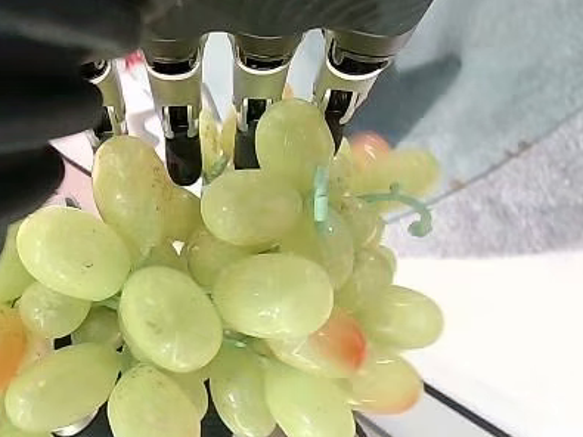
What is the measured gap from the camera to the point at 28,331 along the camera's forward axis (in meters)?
0.120

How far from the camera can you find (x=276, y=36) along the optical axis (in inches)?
4.27

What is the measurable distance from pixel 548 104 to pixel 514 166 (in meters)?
0.174

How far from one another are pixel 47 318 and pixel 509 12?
81.4 cm

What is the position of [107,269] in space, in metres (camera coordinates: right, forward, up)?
(-0.048, 0.115, -0.013)

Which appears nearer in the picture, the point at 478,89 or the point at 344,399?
the point at 344,399

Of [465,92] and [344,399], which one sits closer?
[344,399]

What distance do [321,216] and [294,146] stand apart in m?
0.021

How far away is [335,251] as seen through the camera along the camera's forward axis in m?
0.129

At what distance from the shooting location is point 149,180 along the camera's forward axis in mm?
129

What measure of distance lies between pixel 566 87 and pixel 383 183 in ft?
2.514

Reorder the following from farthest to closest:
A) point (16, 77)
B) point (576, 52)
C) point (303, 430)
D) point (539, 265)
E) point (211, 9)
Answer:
1. point (539, 265)
2. point (576, 52)
3. point (303, 430)
4. point (211, 9)
5. point (16, 77)

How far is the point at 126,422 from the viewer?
0.115 metres

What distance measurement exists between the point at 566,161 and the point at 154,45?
0.953 m

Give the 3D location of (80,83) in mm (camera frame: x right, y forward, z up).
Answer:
(-28, 62, 18)

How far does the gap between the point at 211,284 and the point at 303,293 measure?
0.025m

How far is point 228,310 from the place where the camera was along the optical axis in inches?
4.43

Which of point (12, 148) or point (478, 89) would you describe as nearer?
point (12, 148)

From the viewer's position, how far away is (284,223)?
0.125 metres

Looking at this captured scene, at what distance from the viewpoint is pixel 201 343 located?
0.368ft

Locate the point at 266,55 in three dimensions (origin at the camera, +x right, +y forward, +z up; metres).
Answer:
(-0.007, 0.132, 0.043)

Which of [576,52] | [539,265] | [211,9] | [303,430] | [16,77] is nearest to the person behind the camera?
[16,77]

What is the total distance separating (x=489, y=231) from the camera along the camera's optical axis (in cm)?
110.0
